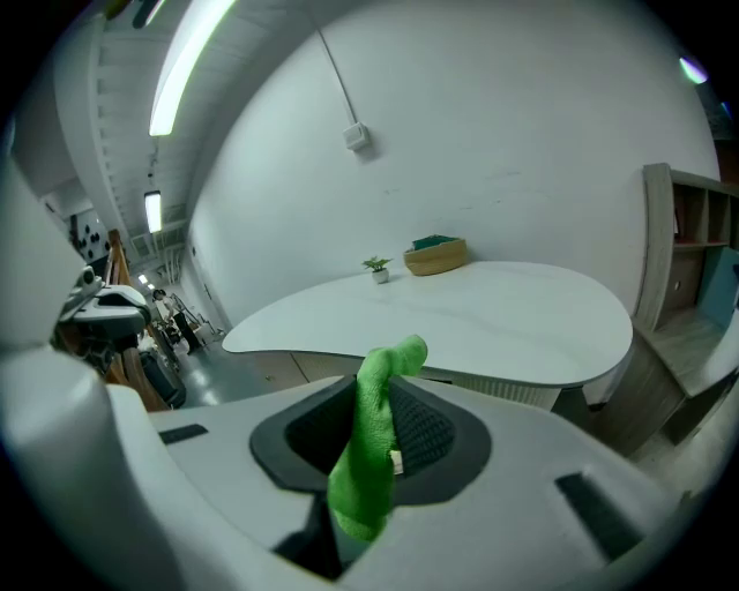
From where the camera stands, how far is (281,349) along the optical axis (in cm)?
37.6

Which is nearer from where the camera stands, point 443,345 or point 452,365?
point 452,365

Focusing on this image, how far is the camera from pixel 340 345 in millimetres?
327

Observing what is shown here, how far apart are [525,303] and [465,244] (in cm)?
33.5

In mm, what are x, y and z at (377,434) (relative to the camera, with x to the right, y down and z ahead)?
(3, 84, 84)

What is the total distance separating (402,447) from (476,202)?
2.240 ft

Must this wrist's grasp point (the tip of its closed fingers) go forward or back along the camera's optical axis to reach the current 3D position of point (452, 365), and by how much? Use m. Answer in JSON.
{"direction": "forward", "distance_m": 0.097}

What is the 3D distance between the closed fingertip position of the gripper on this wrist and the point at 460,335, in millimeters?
206

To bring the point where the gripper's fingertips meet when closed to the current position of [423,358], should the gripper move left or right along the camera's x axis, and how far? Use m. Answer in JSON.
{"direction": "right", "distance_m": 0.051}

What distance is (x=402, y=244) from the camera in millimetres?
705

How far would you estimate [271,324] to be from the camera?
559mm

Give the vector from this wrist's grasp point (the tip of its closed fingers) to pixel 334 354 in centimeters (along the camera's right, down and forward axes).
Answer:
(-6.5, 6.8, 20.4)

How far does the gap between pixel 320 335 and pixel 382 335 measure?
16.0cm

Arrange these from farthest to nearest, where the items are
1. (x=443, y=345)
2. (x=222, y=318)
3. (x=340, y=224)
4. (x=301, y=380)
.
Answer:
(x=222, y=318), (x=340, y=224), (x=301, y=380), (x=443, y=345)

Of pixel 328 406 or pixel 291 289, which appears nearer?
pixel 328 406

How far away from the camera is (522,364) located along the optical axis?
160 millimetres

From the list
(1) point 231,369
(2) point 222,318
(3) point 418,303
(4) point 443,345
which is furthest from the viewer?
(2) point 222,318

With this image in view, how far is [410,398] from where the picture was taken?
7.7 cm

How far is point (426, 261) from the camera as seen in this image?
0.539 metres

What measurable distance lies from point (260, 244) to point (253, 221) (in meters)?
0.185

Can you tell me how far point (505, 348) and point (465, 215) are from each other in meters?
0.520

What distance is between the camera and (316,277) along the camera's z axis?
1.022 m

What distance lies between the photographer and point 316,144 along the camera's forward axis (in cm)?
66.8

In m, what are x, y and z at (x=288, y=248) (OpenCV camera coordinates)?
(-0.548, -0.274, 1.045)

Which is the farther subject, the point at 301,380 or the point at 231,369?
the point at 231,369

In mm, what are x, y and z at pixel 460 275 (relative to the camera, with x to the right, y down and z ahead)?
(256, -45, 474)

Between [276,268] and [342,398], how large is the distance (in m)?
1.326
